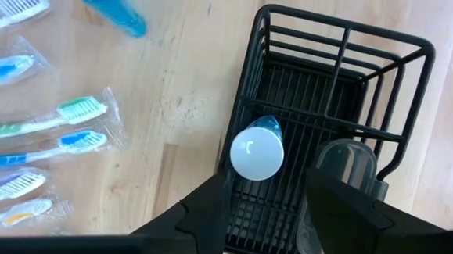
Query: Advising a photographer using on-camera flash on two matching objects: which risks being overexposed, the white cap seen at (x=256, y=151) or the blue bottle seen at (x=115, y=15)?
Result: the white cap
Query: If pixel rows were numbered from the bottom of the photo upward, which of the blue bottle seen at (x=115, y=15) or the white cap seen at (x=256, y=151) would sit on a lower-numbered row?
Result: the white cap
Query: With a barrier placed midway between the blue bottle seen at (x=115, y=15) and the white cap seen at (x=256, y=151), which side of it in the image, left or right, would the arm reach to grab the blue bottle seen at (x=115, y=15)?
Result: left
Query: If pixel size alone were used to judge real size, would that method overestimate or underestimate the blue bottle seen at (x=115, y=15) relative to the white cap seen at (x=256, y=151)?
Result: underestimate
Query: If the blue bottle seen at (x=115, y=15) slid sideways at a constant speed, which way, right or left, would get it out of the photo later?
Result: right
